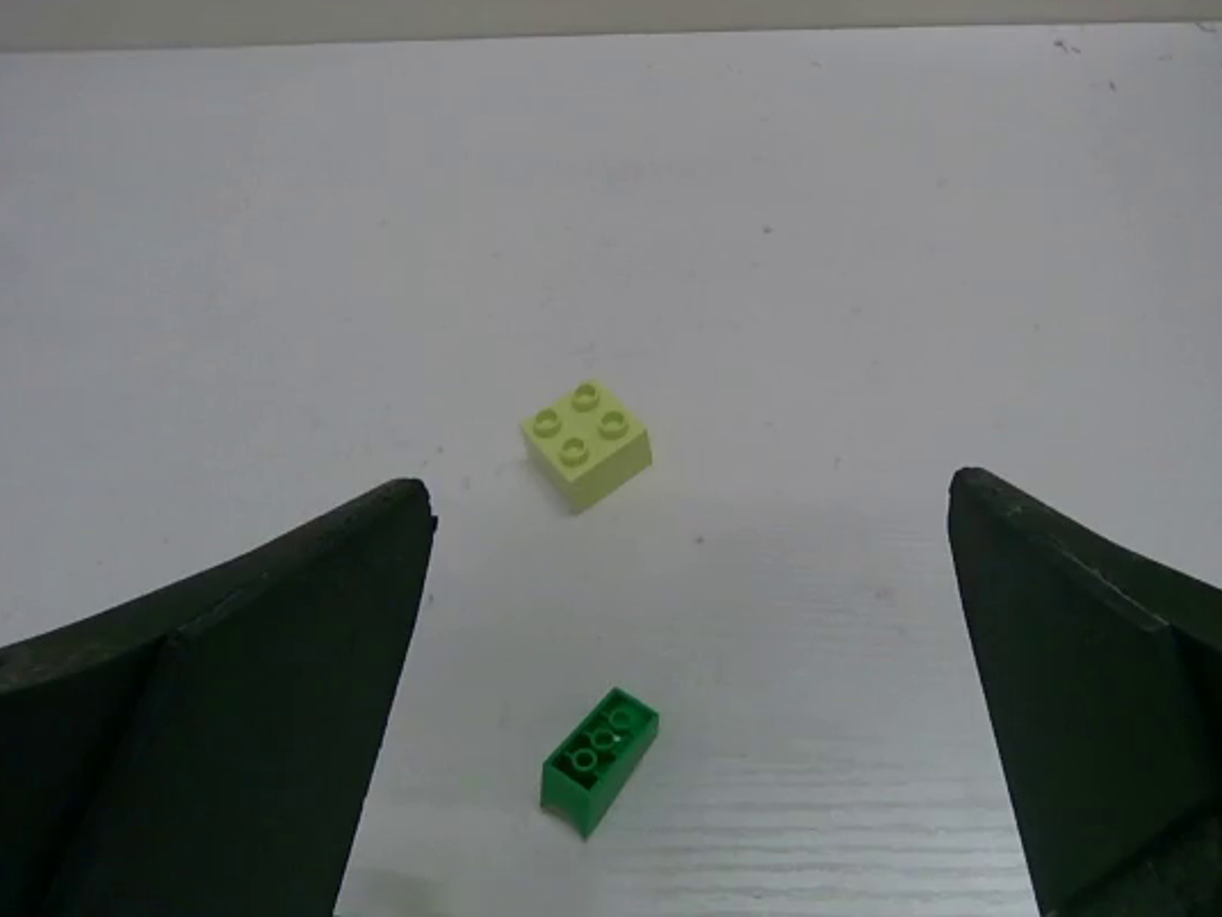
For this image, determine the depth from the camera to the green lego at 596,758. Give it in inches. 9.1
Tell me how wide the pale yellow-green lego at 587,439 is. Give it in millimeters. 34
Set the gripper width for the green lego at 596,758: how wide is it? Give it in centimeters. 1.8
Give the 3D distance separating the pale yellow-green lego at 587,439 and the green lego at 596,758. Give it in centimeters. 10.3
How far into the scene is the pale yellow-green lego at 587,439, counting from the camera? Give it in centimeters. 29.8
